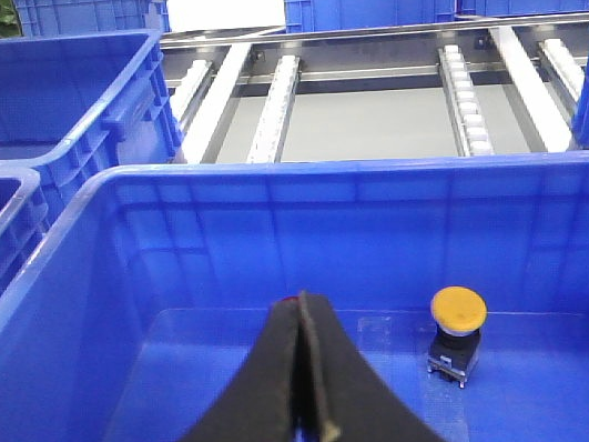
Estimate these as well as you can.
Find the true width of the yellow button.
Roughly 3.8 centimeters.
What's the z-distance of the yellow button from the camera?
Estimated at 39.9 centimeters.
